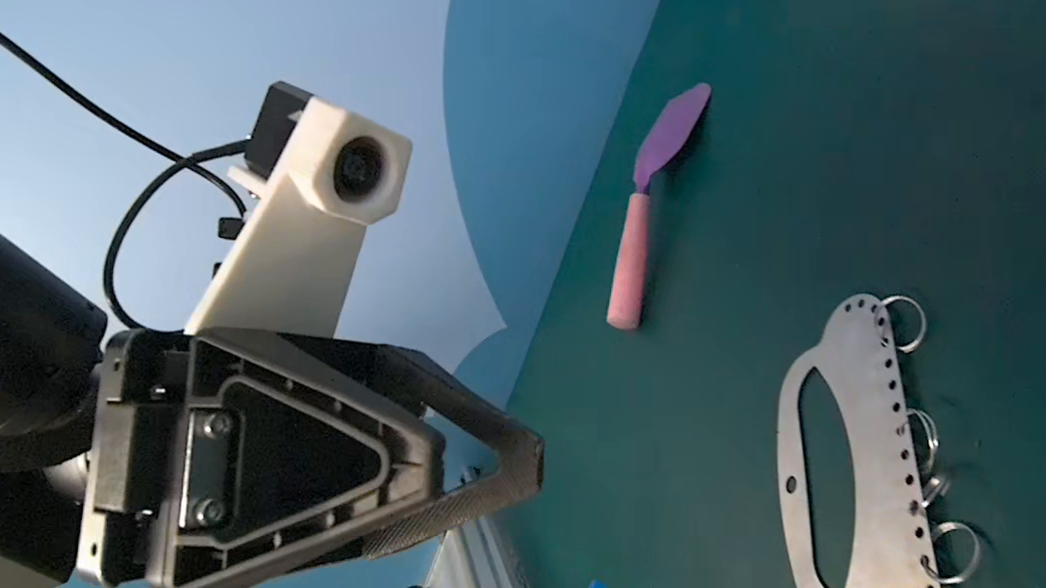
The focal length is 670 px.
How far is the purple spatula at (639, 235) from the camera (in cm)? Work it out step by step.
True size ≈ 19.7 cm
Endpoints: (611, 325), (684, 92)
Size in the image = √((684 − 611)² + (325 − 92)²) = 244 px
Depth = focal length × true size ÷ size in the image = 670 × 19.7 ÷ 244 = 54.1 cm
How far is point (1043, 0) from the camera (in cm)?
29.8
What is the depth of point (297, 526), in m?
0.170
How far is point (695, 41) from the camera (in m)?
0.599
